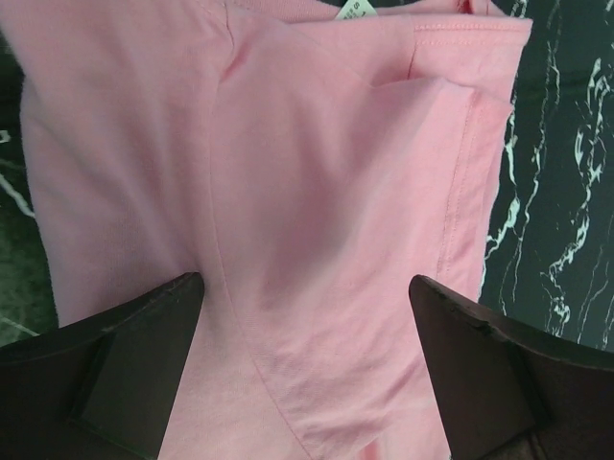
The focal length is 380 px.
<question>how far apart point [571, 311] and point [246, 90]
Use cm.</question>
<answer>I'd say 34.1 cm.</answer>
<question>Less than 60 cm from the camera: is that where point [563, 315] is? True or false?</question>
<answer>true</answer>
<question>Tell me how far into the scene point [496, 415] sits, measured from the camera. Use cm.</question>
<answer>Its depth is about 8.2 cm.</answer>
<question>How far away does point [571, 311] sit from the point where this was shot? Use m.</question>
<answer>I'd estimate 0.329 m.</answer>
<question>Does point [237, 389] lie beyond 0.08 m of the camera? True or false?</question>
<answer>true</answer>
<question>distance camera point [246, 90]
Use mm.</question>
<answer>Somewhere near 144 mm.</answer>
